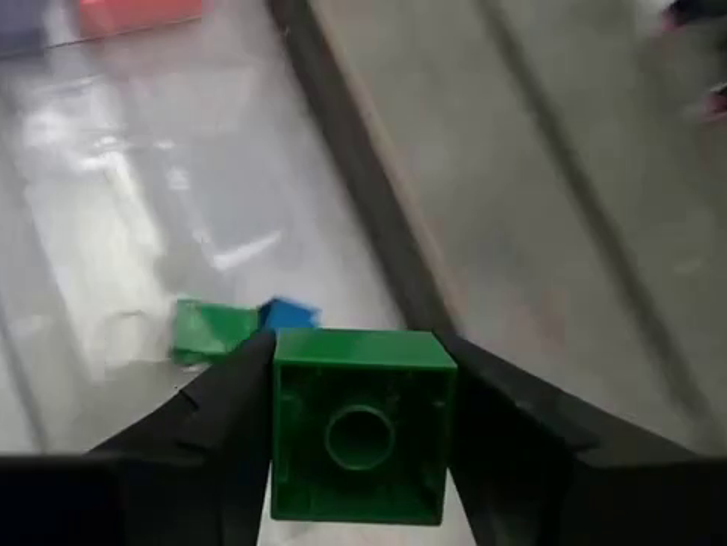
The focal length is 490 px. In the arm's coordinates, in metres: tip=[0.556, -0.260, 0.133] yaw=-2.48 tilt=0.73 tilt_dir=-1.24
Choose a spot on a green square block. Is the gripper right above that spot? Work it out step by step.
Green square block: at (362, 425)
Spot straight below the gripper: (346, 358)
Error right in the image ≈ -0.003 m
Error up in the image ≈ -0.014 m
Image right, in the arm's axes = (cos(yaw), sin(yaw)) = (cos(-2.48), sin(-2.48)) = (-0.789, -0.614)
Image up, in the arm's axes = (-sin(yaw), cos(yaw)) = (0.614, -0.789)
Move = error right × image right + error up × image up = -0.003 × (-0.789, -0.614) + (-0.014) × (0.614, -0.789) = (-0.006, 0.013) m
Target = tip + move = (0.556, -0.260) + (-0.006, 0.013) = (0.550, -0.247) m
Length of the move = √((-0.006)² + 0.013²) = 0.014 m
Lined up (within 0.02 m)? 0.014 < 0.02, so yes
